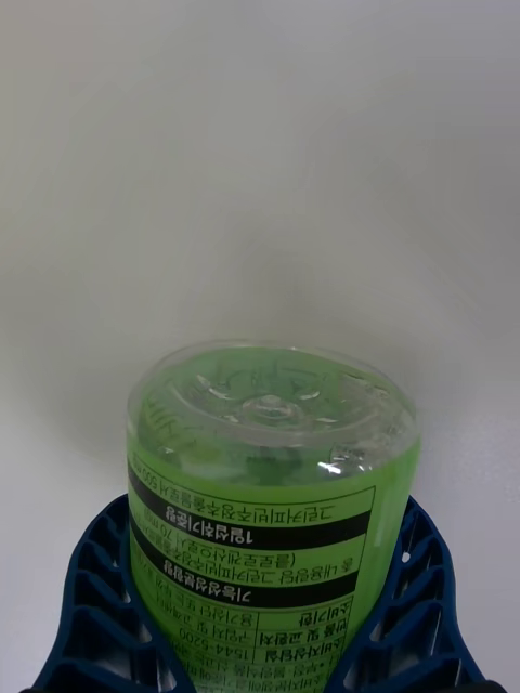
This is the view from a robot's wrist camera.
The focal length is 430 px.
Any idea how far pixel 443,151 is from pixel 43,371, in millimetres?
Approximately 144 mm

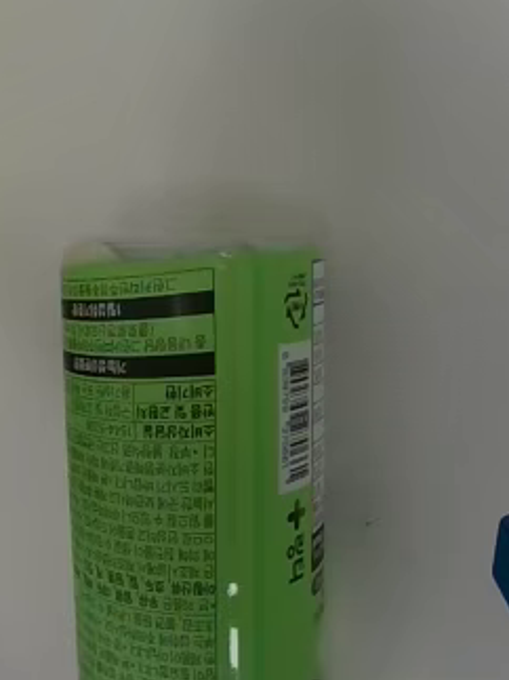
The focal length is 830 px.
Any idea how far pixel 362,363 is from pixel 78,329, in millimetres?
Approximately 78 mm

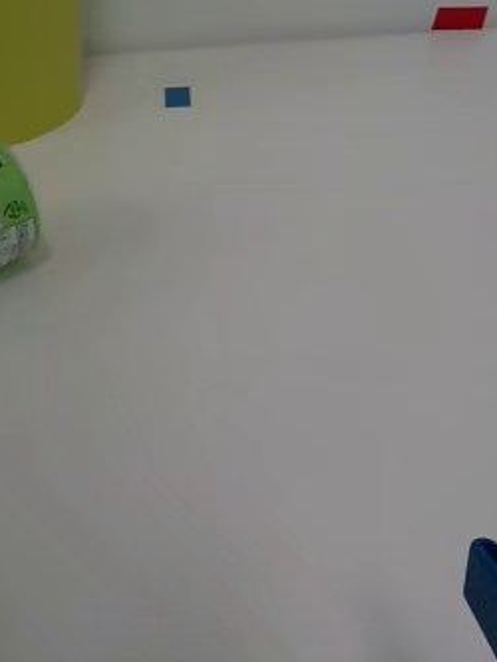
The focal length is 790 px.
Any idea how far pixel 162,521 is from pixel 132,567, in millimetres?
Approximately 21 mm

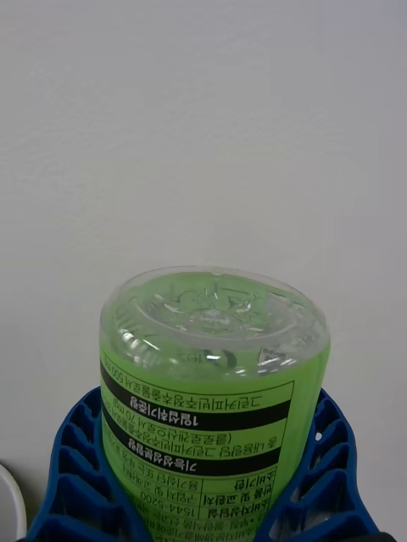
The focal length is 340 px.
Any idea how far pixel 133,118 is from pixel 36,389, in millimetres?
Approximately 217 mm

